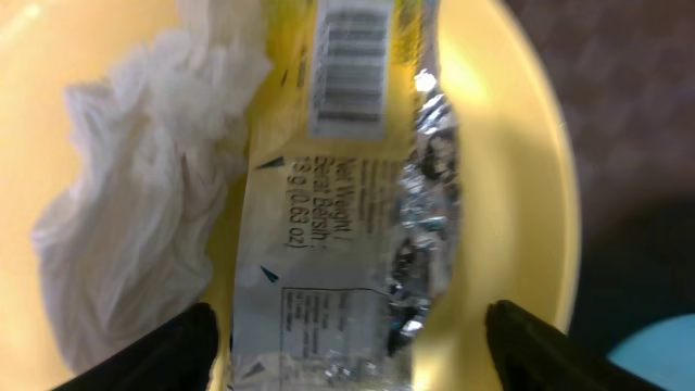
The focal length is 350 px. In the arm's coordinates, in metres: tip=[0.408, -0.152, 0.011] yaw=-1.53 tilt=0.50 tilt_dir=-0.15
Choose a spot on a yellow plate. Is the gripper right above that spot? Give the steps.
Yellow plate: at (66, 37)
Going straight down, the gripper lands at: (346, 321)
Error right in the picture ≈ -0.078 m
Error up in the picture ≈ 0.077 m
Picture right, in the arm's axes = (cos(yaw), sin(yaw)) = (cos(-1.53), sin(-1.53)) = (0.041, -0.999)
Picture up, in the arm's axes = (-sin(yaw), cos(yaw)) = (0.999, 0.041)
Move = error right × picture right + error up × picture up = -0.078 × (0.041, -0.999) + 0.077 × (0.999, 0.041) = (0.074, 0.081) m
Target = tip + move = (0.408, -0.152) + (0.074, 0.081) = (0.482, -0.071) m
Length of the move = √(0.074² + 0.081²) = 0.110 m
Lined up (within 0.02 m)? 0.110 ≥ 0.02, so no
